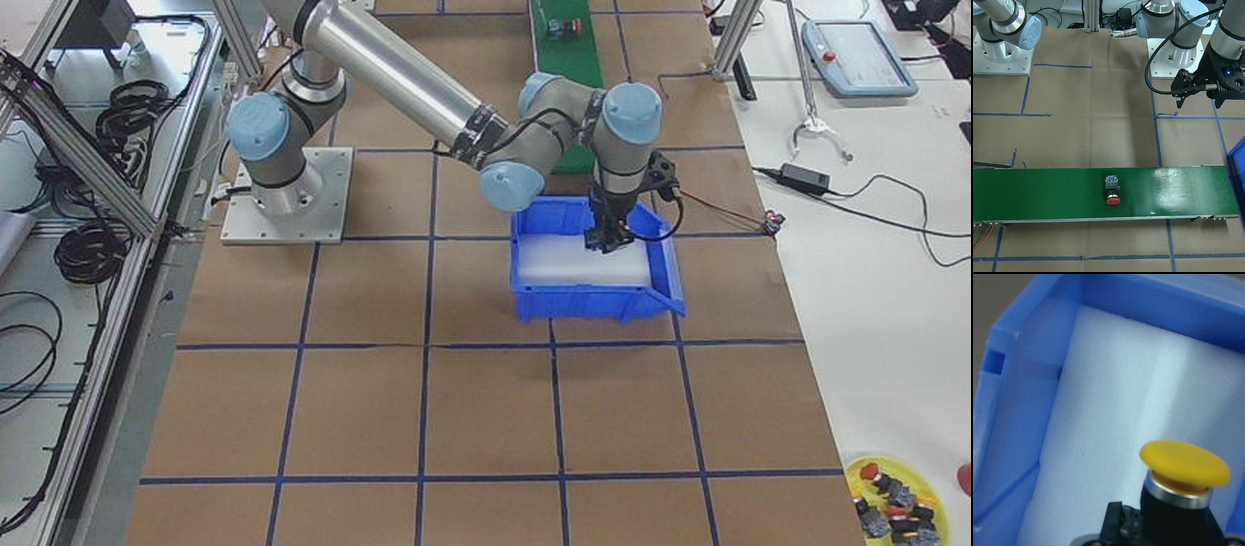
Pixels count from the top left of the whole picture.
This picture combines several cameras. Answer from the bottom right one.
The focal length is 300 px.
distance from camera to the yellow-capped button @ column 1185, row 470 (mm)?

Approx. 131 millimeters.

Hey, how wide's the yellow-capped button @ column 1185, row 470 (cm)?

Approx. 4.2 centimeters.

